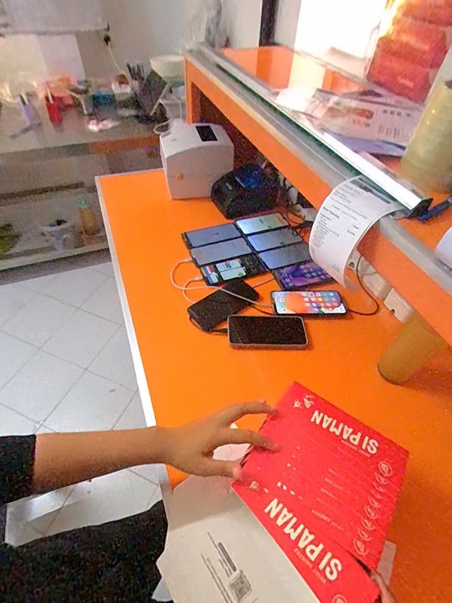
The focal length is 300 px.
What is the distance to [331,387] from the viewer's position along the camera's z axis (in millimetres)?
634

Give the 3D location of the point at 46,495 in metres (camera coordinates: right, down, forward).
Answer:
(-0.689, 0.745, 1.165)

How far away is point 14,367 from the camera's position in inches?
59.85

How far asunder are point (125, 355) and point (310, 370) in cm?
114.3

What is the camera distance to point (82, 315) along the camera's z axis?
5.593 feet

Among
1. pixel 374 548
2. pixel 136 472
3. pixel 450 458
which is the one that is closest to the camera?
pixel 374 548

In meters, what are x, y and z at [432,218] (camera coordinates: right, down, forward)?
(0.251, -0.100, 0.369)

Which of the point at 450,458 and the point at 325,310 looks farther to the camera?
the point at 325,310

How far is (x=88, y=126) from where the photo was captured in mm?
1556

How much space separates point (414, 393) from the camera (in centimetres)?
59.3

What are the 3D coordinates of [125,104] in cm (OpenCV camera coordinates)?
(-57.5, -112.5, 174.5)

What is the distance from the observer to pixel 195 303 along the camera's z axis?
2.331 ft

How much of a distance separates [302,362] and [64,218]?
1.838m

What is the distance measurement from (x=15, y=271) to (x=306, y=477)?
2069 mm

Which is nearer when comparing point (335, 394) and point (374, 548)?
point (374, 548)

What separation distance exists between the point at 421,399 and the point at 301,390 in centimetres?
29.5

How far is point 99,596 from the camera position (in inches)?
19.26

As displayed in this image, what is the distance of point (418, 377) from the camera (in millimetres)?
590

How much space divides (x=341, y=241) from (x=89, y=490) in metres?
1.339

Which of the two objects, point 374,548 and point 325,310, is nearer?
point 374,548

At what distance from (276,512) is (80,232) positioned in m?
1.964

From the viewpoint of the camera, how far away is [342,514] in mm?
363

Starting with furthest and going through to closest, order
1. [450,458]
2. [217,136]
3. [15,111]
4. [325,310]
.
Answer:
[15,111] > [217,136] > [325,310] > [450,458]
